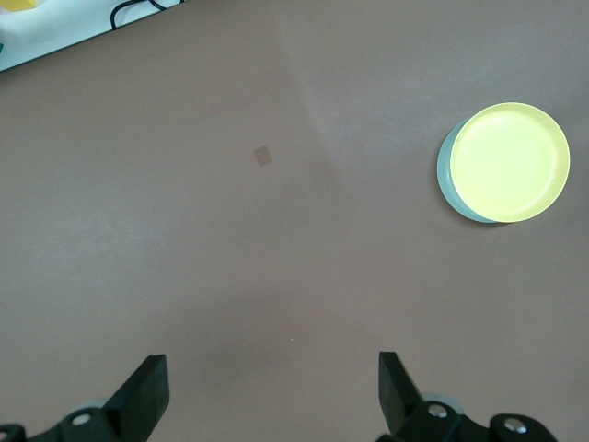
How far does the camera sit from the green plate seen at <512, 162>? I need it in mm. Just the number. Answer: 565
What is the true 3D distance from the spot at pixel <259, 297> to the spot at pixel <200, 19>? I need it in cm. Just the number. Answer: 47.5
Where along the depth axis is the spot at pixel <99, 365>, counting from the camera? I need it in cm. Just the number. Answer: 63.1
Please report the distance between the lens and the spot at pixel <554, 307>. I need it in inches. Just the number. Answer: 23.4
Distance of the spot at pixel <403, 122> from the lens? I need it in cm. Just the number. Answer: 58.6
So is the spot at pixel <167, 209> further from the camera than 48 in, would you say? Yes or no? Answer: no
